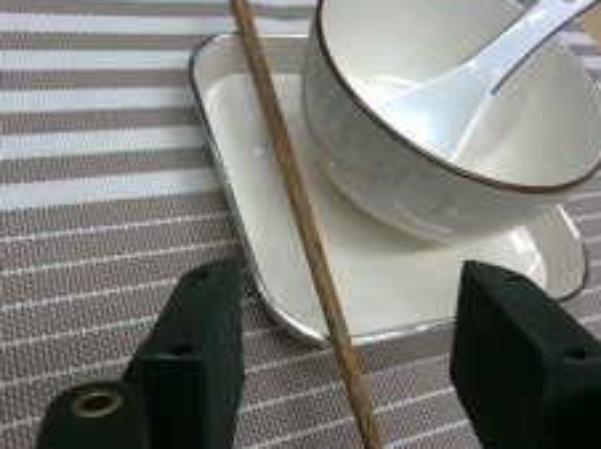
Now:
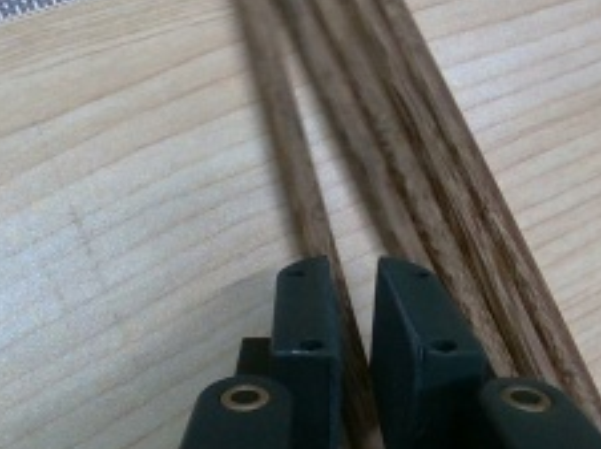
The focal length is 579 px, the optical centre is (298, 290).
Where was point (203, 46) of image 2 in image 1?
out of view
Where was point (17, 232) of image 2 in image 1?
out of view
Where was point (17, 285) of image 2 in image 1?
out of view
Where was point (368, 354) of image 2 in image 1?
on the gripper
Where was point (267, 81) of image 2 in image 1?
out of view
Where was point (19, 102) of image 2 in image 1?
out of view
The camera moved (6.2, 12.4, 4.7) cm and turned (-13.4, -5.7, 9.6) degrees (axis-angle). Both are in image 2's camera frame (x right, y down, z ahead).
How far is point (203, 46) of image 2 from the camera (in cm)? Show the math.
Same point in image 1: out of view, so can't triangulate
Depth by eye ~ 12.9 cm
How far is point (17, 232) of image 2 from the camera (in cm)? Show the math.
Same point in image 1: out of view, so can't triangulate
Depth by eye ~ 11.1 cm
